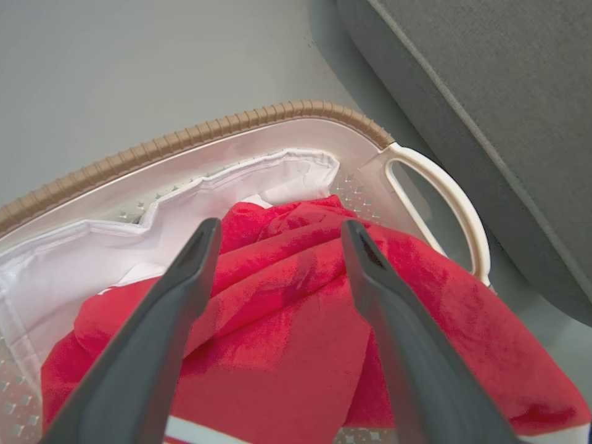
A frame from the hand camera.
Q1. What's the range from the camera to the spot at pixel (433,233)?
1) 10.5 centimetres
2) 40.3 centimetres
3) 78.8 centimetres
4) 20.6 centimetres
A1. 2

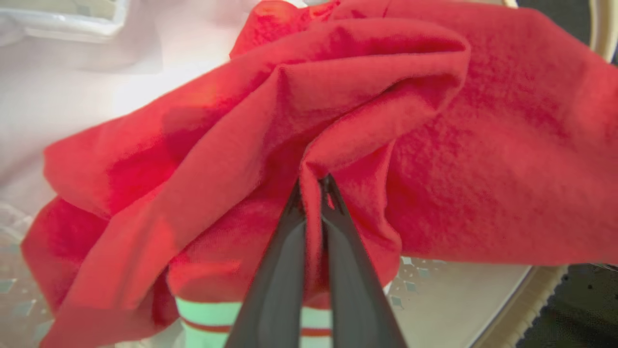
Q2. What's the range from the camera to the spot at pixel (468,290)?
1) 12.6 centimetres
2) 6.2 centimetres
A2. 1

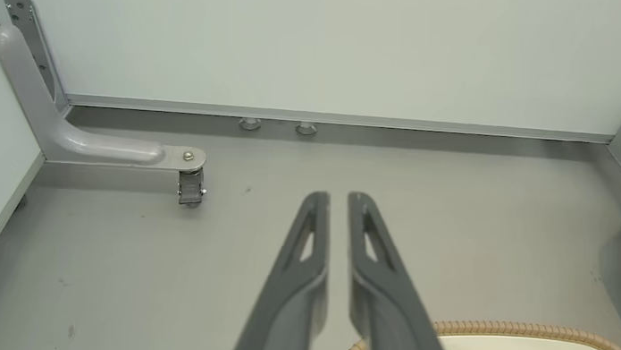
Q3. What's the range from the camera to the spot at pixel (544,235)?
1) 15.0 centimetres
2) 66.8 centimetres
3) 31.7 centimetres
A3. 2

